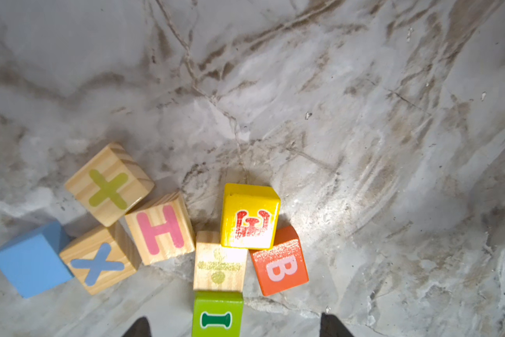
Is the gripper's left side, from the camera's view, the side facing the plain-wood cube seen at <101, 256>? yes
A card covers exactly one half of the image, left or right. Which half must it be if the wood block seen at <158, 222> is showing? right
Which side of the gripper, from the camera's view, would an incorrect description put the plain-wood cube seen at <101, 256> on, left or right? right
